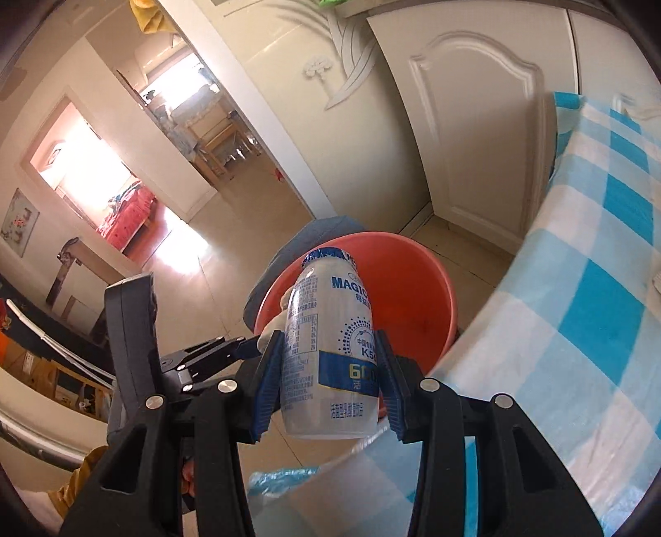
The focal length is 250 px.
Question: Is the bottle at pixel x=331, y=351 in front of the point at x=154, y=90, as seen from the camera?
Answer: yep

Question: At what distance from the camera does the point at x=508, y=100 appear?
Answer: 0.278 meters

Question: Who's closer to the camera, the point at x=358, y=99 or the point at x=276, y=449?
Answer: the point at x=358, y=99

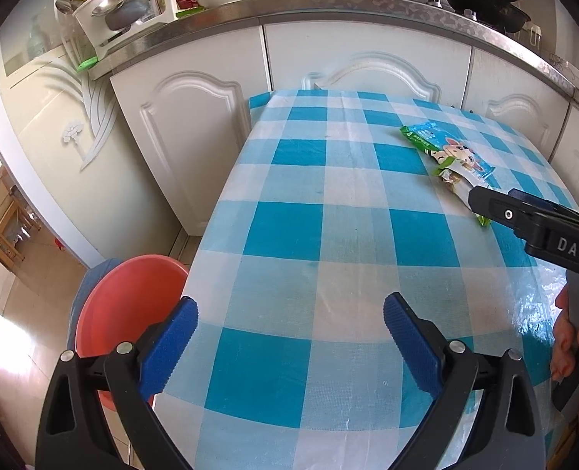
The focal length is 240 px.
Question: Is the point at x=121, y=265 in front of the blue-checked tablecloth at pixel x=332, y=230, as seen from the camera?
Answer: nope

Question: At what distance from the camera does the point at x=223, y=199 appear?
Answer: 0.211 meters

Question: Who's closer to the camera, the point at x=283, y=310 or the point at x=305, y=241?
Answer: the point at x=283, y=310

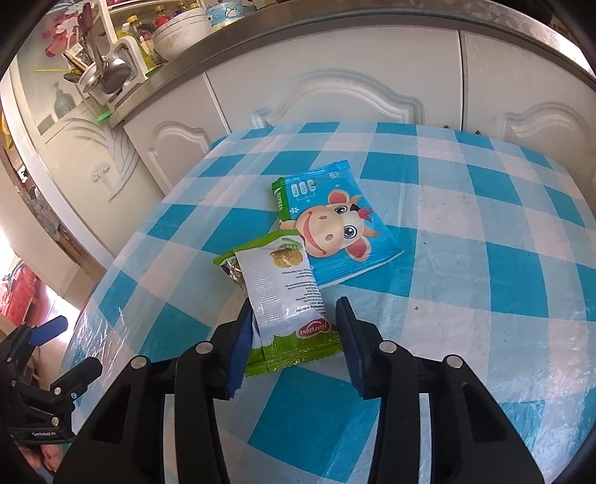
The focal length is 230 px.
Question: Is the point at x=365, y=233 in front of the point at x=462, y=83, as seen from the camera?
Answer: yep

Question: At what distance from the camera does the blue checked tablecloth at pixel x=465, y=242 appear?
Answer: 0.134 meters

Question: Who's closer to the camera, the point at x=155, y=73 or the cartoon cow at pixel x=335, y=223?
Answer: the cartoon cow at pixel x=335, y=223

